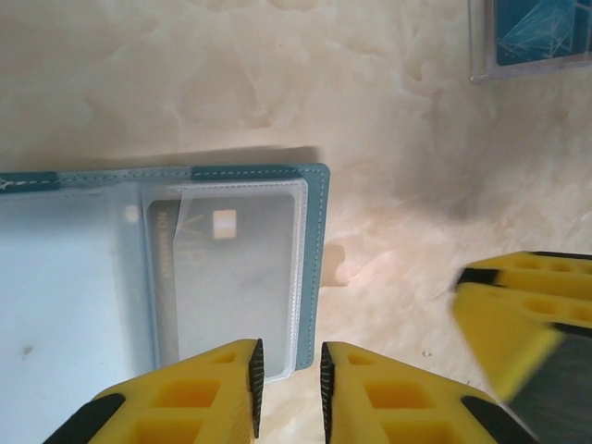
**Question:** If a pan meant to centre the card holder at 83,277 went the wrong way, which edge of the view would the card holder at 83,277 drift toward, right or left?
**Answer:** left

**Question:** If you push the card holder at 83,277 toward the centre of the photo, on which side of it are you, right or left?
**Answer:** left

